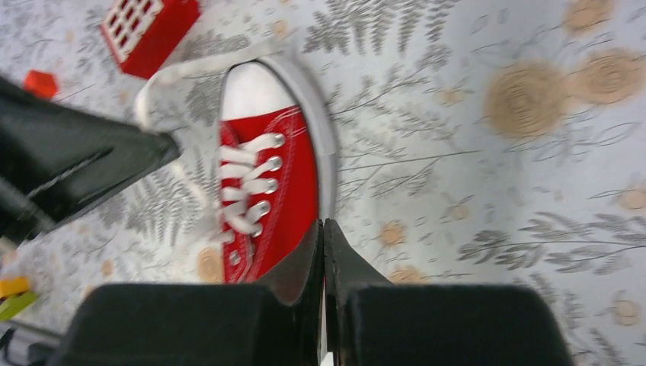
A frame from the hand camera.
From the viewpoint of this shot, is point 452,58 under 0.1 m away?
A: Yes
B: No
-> B
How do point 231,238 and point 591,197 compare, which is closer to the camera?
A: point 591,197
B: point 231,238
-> A
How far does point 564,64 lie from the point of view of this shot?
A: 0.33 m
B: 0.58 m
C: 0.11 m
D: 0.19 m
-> D
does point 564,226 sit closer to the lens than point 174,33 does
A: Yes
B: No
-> A
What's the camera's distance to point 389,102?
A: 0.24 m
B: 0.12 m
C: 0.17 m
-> A
